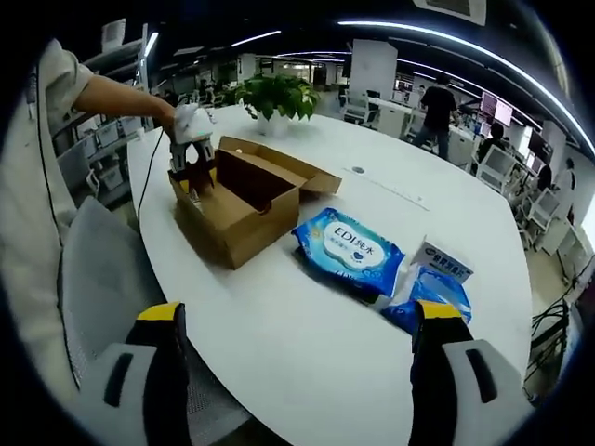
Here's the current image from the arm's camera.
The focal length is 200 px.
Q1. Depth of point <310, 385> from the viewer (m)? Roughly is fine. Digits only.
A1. 0.18

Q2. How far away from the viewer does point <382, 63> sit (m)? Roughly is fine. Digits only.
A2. 3.70

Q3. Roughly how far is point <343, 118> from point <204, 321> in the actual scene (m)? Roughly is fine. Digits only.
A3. 3.77

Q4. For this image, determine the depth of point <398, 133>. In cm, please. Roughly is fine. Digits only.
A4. 258

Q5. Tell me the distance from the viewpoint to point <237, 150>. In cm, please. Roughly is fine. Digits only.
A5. 52

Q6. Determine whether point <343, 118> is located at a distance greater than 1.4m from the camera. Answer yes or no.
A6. Yes.

